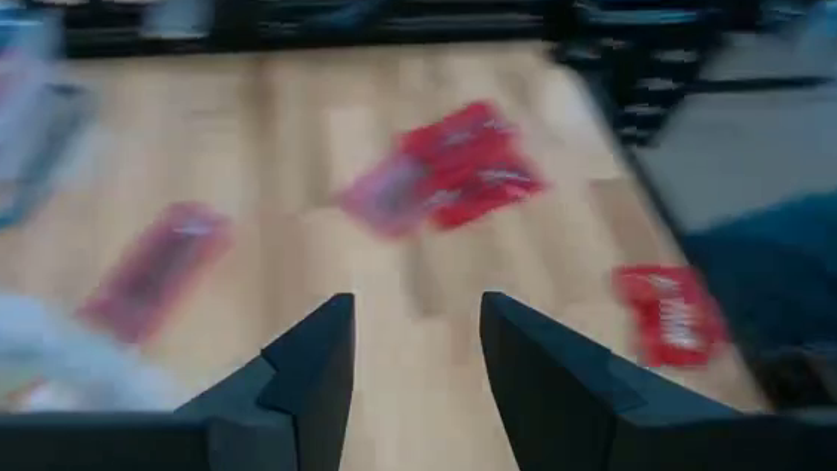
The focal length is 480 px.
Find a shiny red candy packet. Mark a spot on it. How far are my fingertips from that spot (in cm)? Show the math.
Where the fingertips would meet: pixel (423, 316), depth ≈ 11.0 cm
Shiny red candy packet: pixel (680, 329), depth ≈ 36.6 cm
Ahead = object depth − fingertip depth = 36.6 − 11.0 = 25.6 cm
Right of the fingertips ≈ 22.1 cm
Down from the fingertips ≈ 5.5 cm
Distance = √(ahead² + right² + down²) = √(25.6² + 22.1² + 5.5²) = 34.3 cm
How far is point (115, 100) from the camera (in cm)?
44.6
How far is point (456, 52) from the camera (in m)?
0.555
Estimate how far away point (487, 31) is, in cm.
56.2
